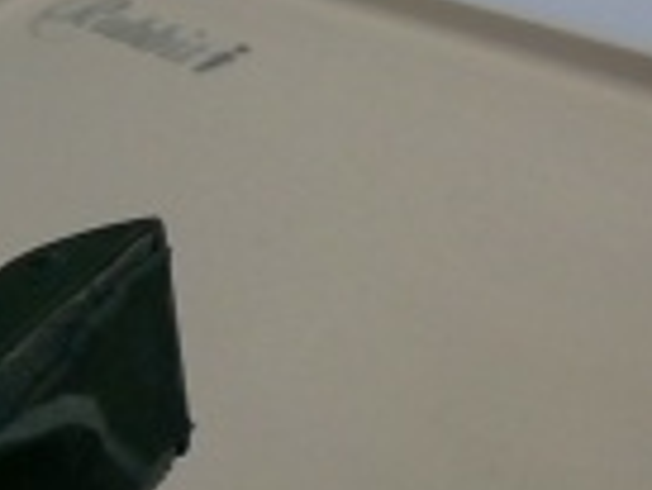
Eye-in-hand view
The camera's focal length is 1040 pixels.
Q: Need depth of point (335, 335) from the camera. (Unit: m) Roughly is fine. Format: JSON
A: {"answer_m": 0.26}
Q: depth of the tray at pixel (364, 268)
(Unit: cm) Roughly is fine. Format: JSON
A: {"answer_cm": 28}
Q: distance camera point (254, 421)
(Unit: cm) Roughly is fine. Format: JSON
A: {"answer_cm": 25}
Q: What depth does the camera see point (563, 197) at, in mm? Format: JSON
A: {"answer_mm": 270}
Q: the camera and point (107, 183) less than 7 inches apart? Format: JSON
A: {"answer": false}
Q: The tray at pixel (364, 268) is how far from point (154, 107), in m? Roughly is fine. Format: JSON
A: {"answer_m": 0.12}
